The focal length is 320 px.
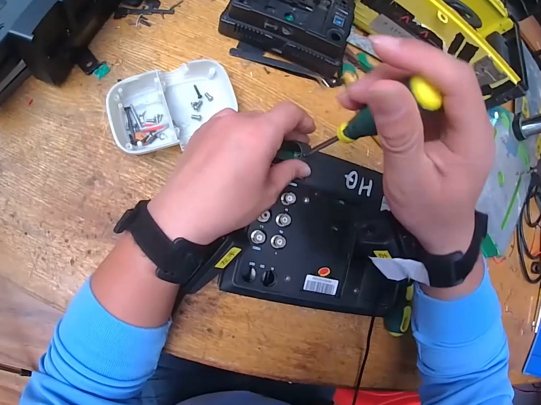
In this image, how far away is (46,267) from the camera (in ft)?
0.821

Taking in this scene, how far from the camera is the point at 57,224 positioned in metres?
0.258

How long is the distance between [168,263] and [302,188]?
0.477 ft

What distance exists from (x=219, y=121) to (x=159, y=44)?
15.6 cm

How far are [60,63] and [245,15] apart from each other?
199mm

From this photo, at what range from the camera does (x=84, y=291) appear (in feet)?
0.696

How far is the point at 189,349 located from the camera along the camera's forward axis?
290 millimetres

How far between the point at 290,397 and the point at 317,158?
46.4cm

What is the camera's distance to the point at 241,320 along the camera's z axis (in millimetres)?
306

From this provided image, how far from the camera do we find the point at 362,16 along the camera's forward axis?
343 millimetres

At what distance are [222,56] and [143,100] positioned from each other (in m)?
0.102

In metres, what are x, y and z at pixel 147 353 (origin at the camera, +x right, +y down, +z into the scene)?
(-0.097, 0.122, 0.222)

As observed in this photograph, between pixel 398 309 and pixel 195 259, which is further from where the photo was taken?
pixel 398 309

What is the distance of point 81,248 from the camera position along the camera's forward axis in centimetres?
26.6

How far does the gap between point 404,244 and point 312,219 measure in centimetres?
10.6

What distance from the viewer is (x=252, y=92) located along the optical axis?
328 millimetres

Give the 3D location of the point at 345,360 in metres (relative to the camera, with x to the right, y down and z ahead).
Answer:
(0.091, 0.189, 0.338)

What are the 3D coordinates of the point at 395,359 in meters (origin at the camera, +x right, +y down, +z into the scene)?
(0.163, 0.201, 0.350)

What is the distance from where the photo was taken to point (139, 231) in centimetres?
20.4
